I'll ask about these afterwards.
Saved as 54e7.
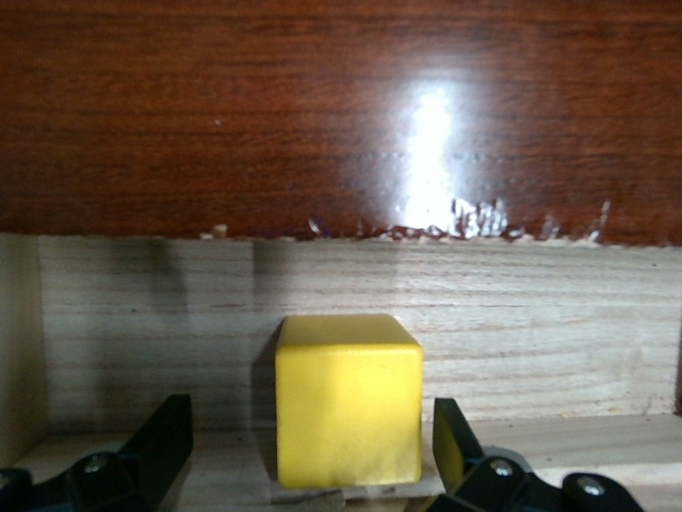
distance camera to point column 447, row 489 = 0.129 meters
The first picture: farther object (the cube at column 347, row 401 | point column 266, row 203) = the cube at column 347, row 401
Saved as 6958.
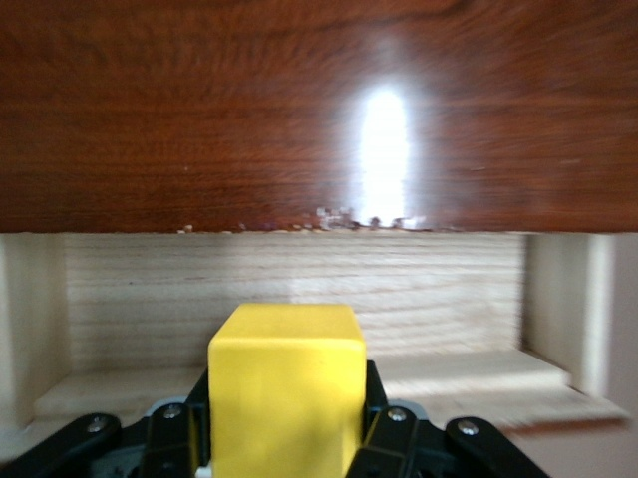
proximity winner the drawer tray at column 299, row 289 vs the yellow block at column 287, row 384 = the yellow block
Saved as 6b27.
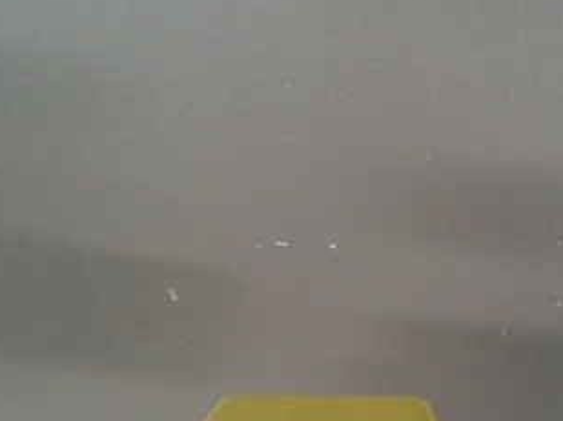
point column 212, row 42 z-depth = 0.283 meters
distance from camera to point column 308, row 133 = 0.286 meters
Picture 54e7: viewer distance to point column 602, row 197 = 0.098 meters
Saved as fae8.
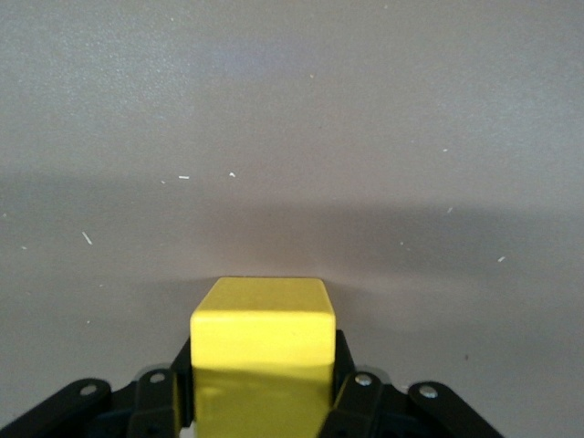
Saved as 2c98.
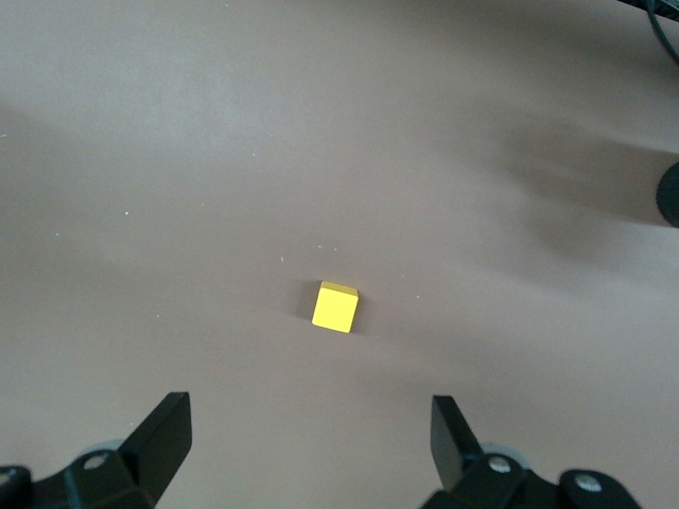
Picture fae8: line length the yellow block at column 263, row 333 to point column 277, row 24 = 0.121 meters
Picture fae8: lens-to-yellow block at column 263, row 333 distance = 0.120 meters
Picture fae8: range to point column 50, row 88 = 0.147 meters
